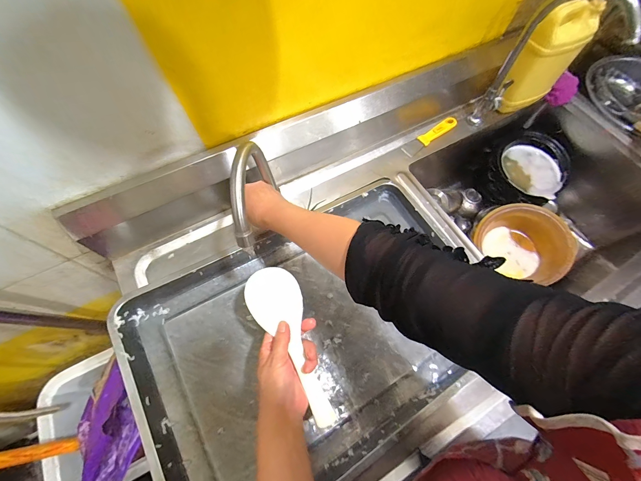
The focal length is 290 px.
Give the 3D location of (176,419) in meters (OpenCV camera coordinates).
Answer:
(-0.217, 0.271, 0.431)

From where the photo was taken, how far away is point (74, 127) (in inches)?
14.08

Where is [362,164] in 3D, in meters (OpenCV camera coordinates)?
(0.100, -0.180, 0.675)

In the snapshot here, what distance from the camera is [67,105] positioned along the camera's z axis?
1.099 ft

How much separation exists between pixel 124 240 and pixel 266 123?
1.138ft

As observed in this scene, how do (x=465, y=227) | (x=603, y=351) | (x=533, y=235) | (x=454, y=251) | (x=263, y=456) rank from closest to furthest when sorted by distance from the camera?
(x=603, y=351)
(x=454, y=251)
(x=263, y=456)
(x=533, y=235)
(x=465, y=227)

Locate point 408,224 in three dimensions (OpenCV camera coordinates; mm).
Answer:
(189, -35, 613)

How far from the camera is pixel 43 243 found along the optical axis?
0.474 metres

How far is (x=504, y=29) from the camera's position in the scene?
64.7 cm

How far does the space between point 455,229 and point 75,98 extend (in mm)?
638

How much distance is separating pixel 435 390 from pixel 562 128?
2.690 feet

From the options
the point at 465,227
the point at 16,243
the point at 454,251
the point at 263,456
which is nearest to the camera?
the point at 454,251

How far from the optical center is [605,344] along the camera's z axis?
6.16 inches

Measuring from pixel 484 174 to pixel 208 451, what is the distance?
92.2 cm

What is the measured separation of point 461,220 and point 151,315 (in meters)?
0.861

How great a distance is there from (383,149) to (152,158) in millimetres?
489

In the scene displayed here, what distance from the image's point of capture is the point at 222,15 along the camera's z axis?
1.142 ft

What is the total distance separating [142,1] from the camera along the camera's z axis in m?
0.296

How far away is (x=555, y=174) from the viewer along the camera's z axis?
31.37 inches

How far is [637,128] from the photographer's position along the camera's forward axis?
0.741 metres

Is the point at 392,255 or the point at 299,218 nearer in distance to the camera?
the point at 392,255

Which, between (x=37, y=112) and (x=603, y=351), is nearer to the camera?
(x=603, y=351)

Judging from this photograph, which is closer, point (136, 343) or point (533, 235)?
point (136, 343)
